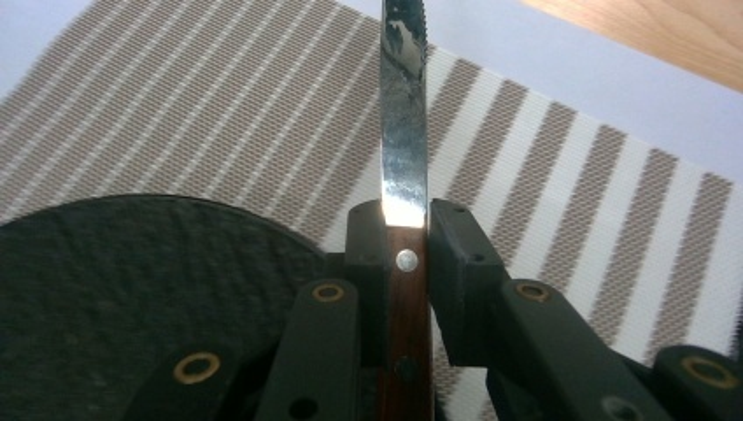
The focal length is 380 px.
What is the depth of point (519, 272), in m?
0.14
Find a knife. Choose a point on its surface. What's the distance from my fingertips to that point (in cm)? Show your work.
Where the fingertips would meet: at (400, 239), depth ≈ 11.2 cm
Knife: at (405, 386), depth ≈ 8.6 cm
Ahead = object depth - fingertip depth = 8.6 - 11.2 = -2.6 cm
Right of the fingertips ≈ -0.1 cm
Down from the fingertips ≈ 3.1 cm
Distance = √(ahead² + right² + down²) = √((-2.6)² + (-0.1)² + 3.1²) = 4.0 cm
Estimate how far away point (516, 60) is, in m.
0.17
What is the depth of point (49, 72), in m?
0.17
